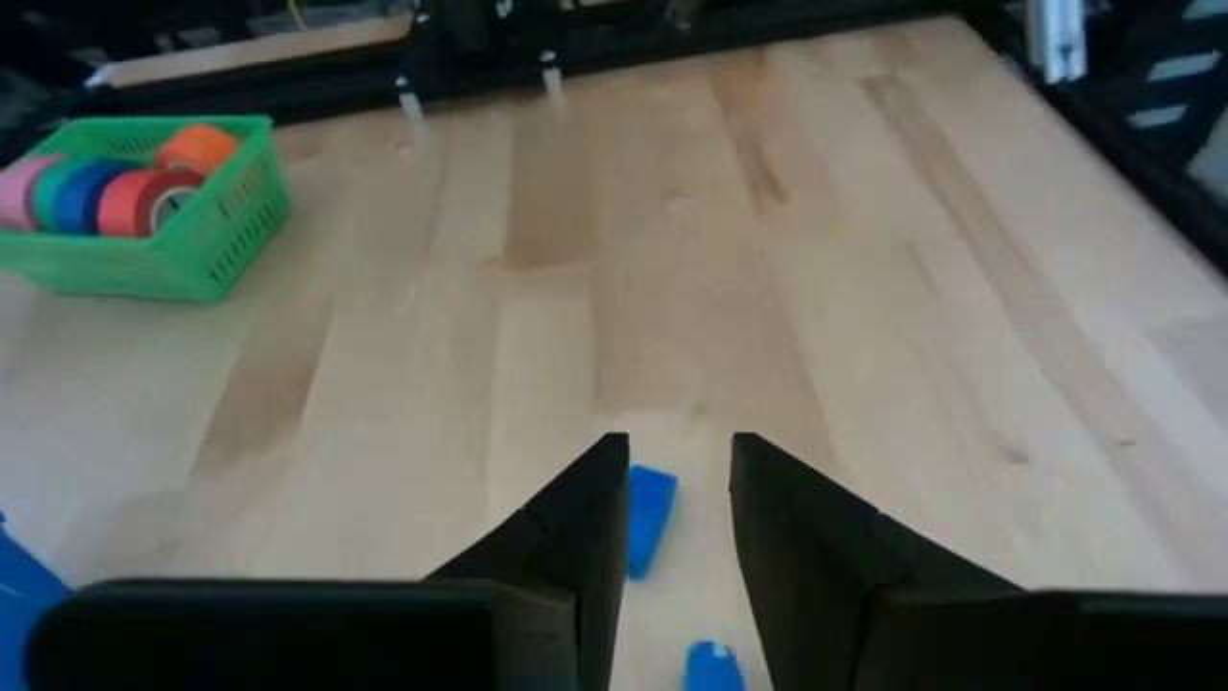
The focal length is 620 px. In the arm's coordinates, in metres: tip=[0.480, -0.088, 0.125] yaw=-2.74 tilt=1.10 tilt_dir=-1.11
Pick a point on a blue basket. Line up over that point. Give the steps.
Blue basket: pixel (31, 588)
Spot straight below the gripper: (697, 657)
Error right in the image ≈ -0.231 m
Error up in the image ≈ 0.026 m
Image right, in the arm's axes = (cos(yaw), sin(yaw)) = (cos(-2.74), sin(-2.74)) = (-0.920, -0.391)
Image up, in the arm's axes = (-sin(yaw), cos(yaw)) = (0.391, -0.920)
Move = error right × image right + error up × image up = -0.231 × (-0.920, -0.391) + 0.026 × (0.391, -0.920) = (0.223, 0.066) m
Target = tip + move = (0.480, -0.088) + (0.223, 0.066) = (0.703, -0.022) m
Distance to move = √(0.223² + 0.066²) = 0.233 m
Lined up before moving (within 0.02 m)? 0.233 ≥ 0.02, so no
